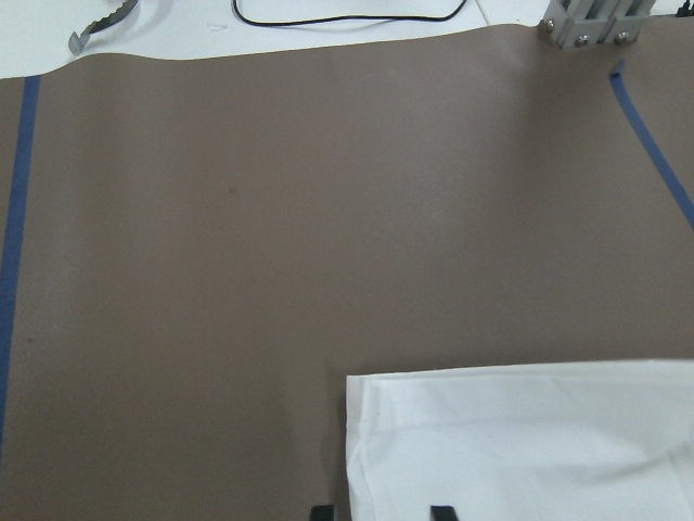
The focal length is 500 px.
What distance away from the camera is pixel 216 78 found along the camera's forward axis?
346 mm

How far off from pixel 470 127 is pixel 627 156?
0.105 m

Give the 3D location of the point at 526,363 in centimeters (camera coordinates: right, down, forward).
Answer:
(9.2, 5.1, 26.0)

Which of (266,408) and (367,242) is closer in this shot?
(266,408)

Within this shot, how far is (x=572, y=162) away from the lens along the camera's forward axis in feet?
1.073

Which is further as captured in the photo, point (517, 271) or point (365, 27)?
point (365, 27)

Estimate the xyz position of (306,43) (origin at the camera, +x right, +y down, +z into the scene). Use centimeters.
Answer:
(-4.3, -22.8, 52.4)

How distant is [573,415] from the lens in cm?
24.7

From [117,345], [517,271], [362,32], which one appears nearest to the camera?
[117,345]

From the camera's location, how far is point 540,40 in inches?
14.93

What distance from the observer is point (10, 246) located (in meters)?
0.277

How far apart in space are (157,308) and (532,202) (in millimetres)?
226

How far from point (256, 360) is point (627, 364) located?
0.628ft

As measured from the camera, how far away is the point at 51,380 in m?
0.243

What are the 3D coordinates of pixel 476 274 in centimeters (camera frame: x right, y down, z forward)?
(7.2, 0.6, 28.4)

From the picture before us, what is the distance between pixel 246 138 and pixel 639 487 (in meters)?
0.285

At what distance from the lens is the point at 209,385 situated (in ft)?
0.807

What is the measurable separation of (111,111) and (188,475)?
0.233 metres

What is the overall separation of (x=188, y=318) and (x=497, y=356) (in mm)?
161

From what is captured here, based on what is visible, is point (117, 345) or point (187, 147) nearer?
point (117, 345)

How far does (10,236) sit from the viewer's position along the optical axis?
0.280 metres

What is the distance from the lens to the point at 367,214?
0.299m

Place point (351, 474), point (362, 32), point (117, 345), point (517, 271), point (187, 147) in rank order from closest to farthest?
point (351, 474)
point (117, 345)
point (517, 271)
point (187, 147)
point (362, 32)
